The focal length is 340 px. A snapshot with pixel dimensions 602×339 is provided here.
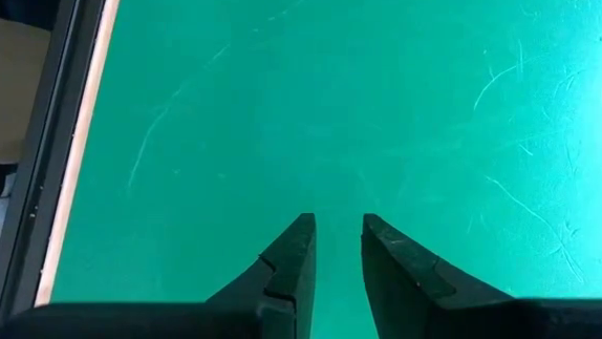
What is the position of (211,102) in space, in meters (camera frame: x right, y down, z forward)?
(-0.044, -0.033, 0.170)

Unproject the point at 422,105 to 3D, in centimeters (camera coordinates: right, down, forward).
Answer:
(6.5, -3.4, 18.0)

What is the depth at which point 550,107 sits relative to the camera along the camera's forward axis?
0.19 m

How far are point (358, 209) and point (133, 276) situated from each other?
11.0cm

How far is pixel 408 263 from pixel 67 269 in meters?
0.15

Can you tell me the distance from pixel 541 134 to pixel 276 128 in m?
0.15

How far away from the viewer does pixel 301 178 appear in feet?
0.56

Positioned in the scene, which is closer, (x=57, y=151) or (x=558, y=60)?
(x=57, y=151)

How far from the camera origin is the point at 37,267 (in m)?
0.15

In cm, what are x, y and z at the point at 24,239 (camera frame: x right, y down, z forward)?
(-12.3, 3.1, 15.4)

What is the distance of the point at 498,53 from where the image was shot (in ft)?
0.62

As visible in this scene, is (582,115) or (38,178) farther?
(582,115)

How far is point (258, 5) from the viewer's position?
179mm

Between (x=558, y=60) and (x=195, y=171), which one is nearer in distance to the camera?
(x=195, y=171)

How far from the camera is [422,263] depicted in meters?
0.07

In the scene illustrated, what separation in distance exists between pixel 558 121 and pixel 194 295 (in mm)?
215

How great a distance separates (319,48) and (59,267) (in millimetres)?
161

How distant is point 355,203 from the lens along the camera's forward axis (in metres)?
0.17

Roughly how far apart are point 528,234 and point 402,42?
124 mm

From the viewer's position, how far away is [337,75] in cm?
17.8

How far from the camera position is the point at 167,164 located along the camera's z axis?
0.17 meters
